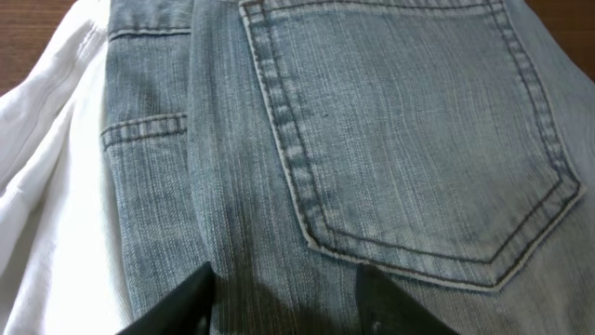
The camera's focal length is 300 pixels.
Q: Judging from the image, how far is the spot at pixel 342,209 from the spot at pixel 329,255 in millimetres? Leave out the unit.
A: 16
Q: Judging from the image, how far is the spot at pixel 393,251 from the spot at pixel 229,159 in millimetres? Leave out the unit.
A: 66
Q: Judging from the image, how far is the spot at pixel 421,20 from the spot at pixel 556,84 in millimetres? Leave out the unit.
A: 70
